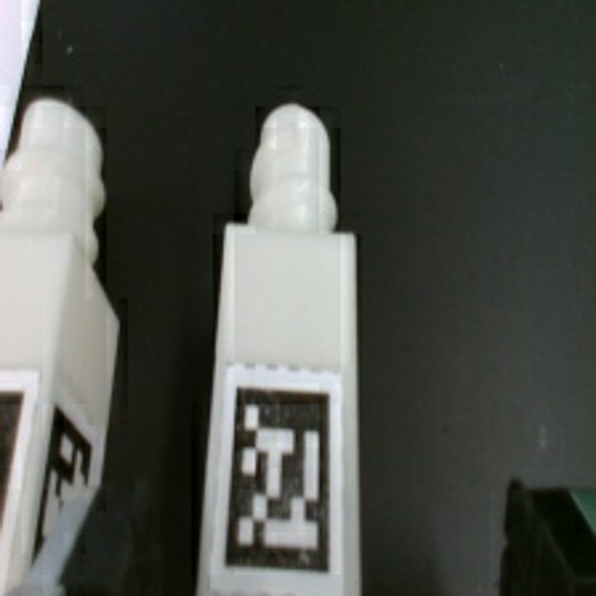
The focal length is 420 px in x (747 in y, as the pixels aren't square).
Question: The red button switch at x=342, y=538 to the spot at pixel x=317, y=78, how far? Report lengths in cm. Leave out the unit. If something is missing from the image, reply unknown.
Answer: unknown

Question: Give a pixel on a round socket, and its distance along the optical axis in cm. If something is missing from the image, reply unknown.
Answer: unknown

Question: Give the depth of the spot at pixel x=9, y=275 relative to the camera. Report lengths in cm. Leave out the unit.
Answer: 9.0

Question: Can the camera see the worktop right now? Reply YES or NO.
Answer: YES

